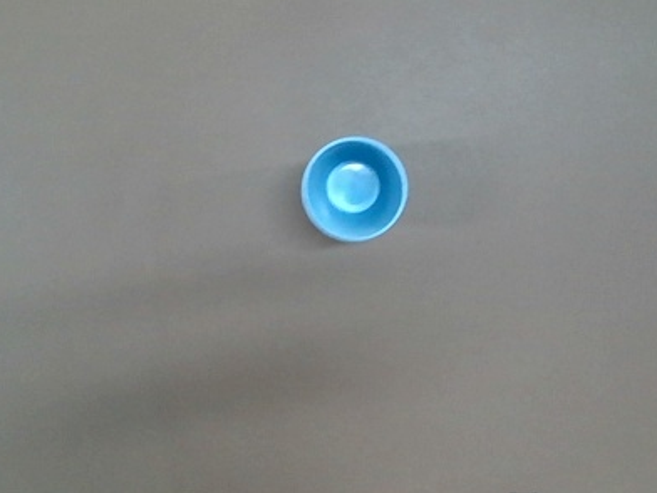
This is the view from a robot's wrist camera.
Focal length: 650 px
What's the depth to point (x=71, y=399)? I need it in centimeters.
63.2 centimeters
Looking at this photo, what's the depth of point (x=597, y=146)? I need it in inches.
23.3 inches
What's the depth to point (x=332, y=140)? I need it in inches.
23.6 inches
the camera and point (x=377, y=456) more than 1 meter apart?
no
